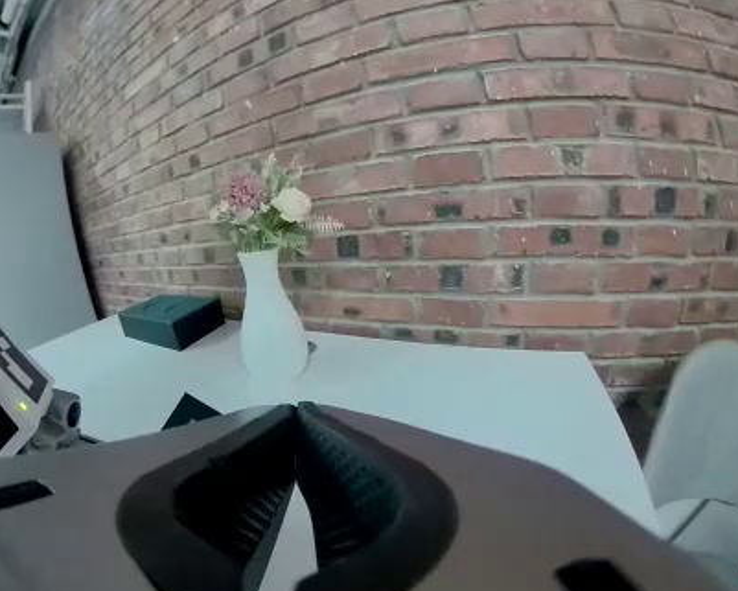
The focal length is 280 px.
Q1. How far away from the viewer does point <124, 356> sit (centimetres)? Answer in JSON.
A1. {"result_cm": 47}

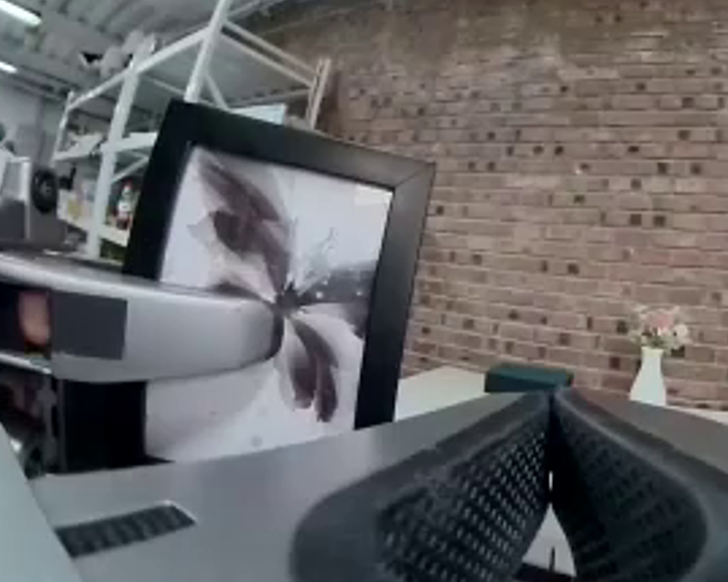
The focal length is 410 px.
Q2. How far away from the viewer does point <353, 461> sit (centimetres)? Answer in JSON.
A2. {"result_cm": 9}

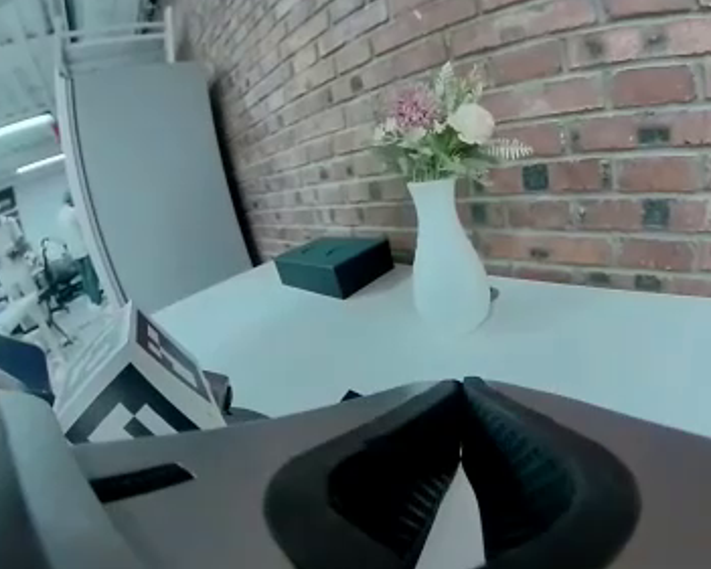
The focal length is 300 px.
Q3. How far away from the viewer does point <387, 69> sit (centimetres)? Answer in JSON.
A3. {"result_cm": 52}

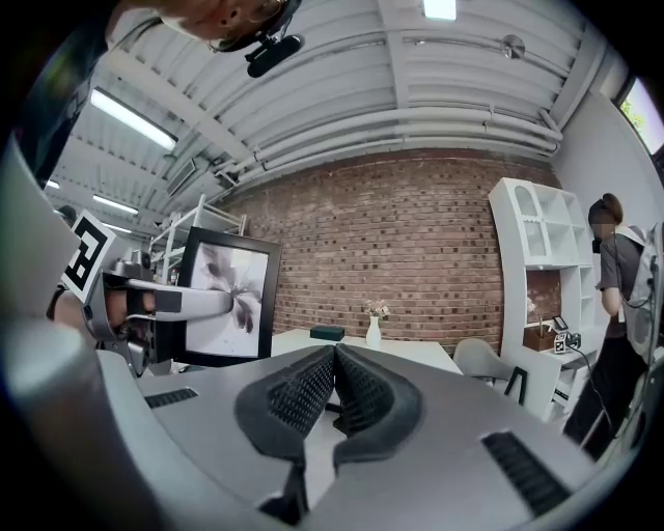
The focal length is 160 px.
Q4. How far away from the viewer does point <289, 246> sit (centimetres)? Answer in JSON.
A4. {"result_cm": 165}

